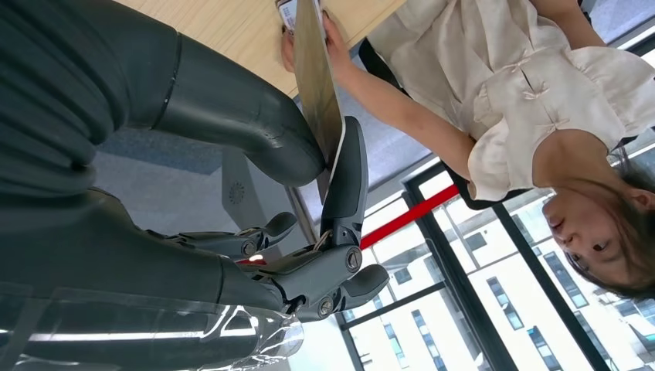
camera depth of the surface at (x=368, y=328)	3.79 metres.
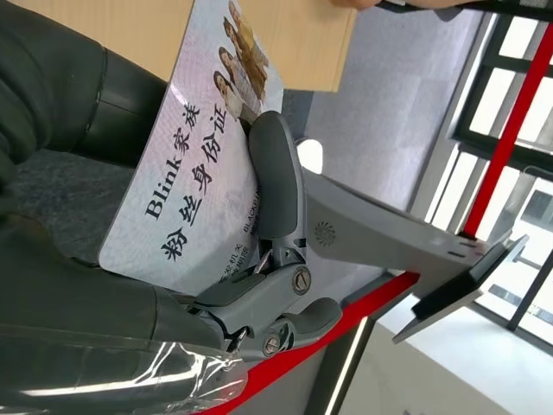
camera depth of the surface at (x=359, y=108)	2.21 metres.
